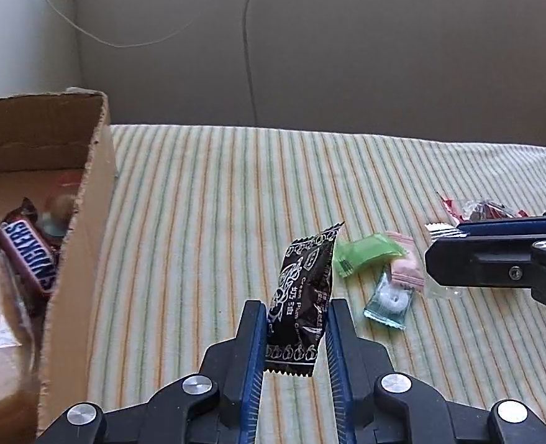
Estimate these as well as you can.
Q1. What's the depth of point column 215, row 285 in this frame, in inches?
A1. about 8.2 inches

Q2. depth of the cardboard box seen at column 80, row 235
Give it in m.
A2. about 0.159 meters

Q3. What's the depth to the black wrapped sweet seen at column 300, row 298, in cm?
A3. about 11.9 centimeters

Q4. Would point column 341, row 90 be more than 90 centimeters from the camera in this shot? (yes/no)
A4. no

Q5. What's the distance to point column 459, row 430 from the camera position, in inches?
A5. about 2.6 inches

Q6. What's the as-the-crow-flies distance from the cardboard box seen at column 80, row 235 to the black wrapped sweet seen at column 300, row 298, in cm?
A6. about 10.6 centimeters

